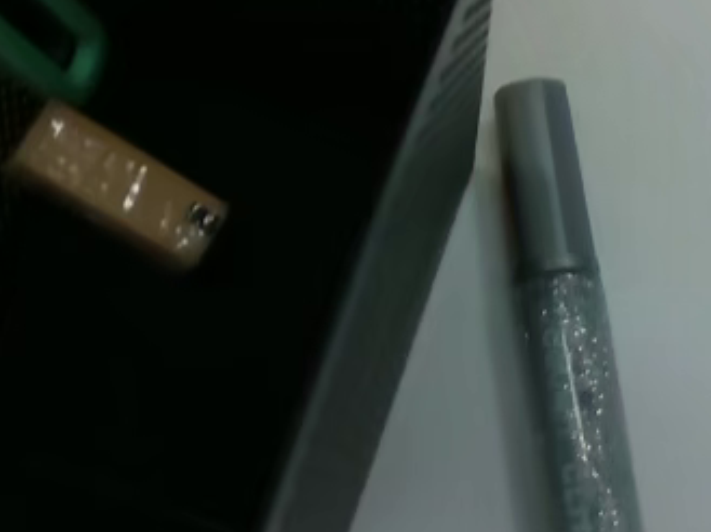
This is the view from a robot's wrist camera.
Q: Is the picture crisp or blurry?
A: Blurry
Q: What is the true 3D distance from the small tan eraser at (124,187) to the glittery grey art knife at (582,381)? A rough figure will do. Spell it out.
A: seventy-seven millimetres
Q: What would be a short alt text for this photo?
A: Tan block in a dark bin beside a glittery pen
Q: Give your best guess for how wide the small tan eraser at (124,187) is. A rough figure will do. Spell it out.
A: twelve millimetres
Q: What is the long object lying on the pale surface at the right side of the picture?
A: A capped, glittery grey pen-like tube
